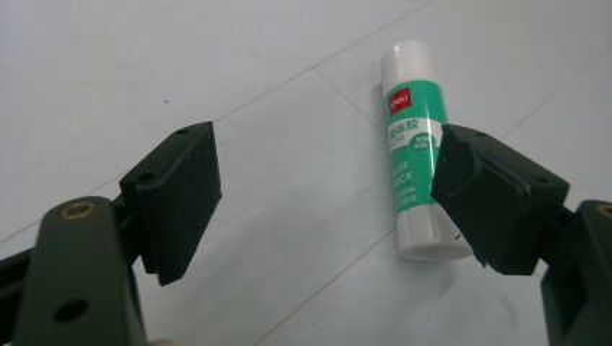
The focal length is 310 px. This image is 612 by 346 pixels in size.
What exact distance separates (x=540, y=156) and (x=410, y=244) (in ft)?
0.293

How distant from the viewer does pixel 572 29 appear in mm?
183

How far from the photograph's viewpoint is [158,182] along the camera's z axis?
70 millimetres

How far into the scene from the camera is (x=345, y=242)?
12.7 cm

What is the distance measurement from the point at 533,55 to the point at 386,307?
0.537 ft

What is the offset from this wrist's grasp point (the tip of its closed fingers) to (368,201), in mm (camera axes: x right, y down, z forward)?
(22, 17, 28)

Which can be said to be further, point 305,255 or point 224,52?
point 224,52

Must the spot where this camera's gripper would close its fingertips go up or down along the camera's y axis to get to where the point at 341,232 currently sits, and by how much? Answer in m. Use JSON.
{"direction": "down", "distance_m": 0.029}

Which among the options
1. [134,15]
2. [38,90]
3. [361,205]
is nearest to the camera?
[361,205]

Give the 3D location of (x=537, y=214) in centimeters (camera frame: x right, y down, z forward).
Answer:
(4.9, 0.9, 6.6)

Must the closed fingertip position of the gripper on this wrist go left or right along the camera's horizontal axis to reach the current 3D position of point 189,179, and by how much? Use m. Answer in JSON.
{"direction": "left", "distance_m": 0.036}

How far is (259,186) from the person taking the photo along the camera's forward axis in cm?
13.9

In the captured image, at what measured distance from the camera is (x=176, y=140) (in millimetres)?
87

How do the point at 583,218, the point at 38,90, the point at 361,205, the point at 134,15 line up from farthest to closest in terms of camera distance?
the point at 134,15 > the point at 38,90 > the point at 361,205 > the point at 583,218

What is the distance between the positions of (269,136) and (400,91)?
0.063 meters

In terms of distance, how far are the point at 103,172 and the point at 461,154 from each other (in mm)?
148

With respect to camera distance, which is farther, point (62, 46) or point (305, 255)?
point (62, 46)

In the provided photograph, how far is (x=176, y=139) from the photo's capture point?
89 millimetres

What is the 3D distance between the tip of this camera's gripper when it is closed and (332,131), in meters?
0.049

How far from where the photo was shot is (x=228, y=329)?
0.367 ft

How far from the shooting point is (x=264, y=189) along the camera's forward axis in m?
0.138

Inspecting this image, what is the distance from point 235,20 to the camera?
19.4 centimetres

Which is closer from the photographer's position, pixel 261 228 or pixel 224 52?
pixel 261 228

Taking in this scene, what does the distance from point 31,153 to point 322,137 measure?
14.0cm

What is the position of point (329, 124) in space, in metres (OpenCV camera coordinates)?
(0.012, -0.024, 0.155)

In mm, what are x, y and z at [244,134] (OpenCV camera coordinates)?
(-30, -19, 153)

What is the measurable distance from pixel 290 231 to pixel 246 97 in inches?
3.02
